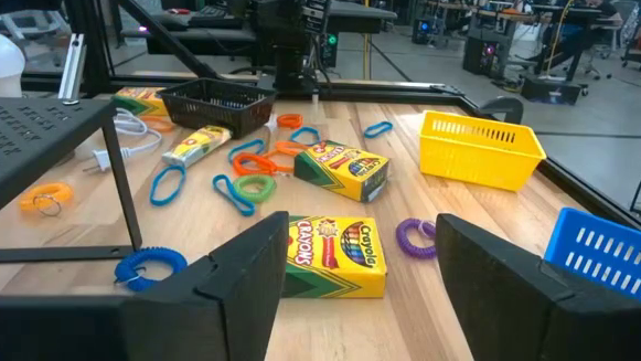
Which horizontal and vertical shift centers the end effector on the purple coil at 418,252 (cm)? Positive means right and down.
[+6.5, +13.6]
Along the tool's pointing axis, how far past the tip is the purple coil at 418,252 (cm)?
18.5
